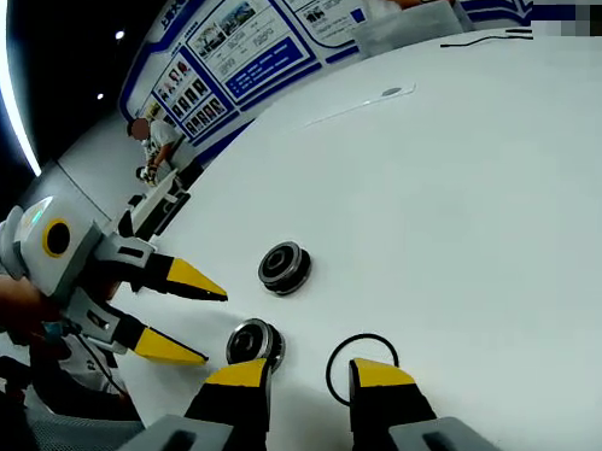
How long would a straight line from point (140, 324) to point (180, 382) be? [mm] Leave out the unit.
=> 98
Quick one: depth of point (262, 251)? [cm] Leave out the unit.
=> 26.6
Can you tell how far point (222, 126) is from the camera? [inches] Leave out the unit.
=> 120.3
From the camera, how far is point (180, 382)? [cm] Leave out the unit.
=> 19.1
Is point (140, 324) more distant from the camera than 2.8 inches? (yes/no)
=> Yes
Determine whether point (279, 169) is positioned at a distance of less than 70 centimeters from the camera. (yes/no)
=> Yes
